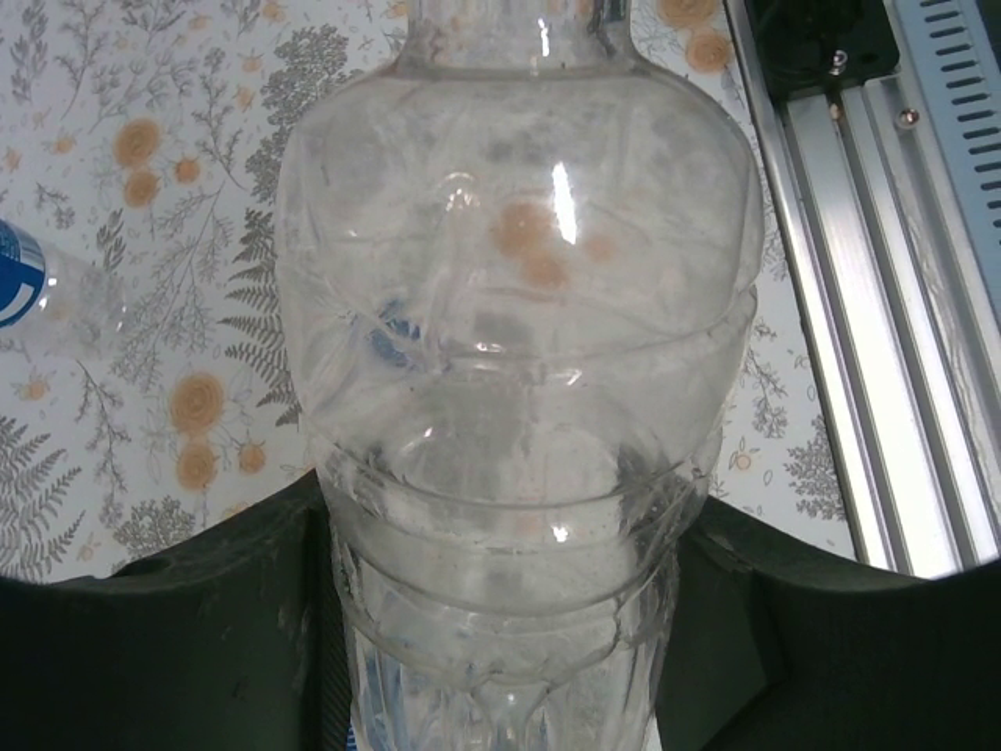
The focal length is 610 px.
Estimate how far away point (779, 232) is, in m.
0.346
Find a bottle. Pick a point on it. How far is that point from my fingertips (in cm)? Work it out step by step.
Where the fingertips would meet: pixel (499, 454), depth ≈ 14.9 cm
Bottle: pixel (64, 304), depth ≈ 38.0 cm
Ahead = object depth - fingertip depth = 38.0 - 14.9 = 23.1 cm
Right of the fingertips ≈ -27.0 cm
Down from the fingertips ≈ -6.4 cm
Straight-line distance = √(ahead² + right² + down²) = √(23.1² + (-27.0)² + (-6.4)²) = 36.1 cm
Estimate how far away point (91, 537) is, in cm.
39.1
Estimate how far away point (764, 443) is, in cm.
32.4
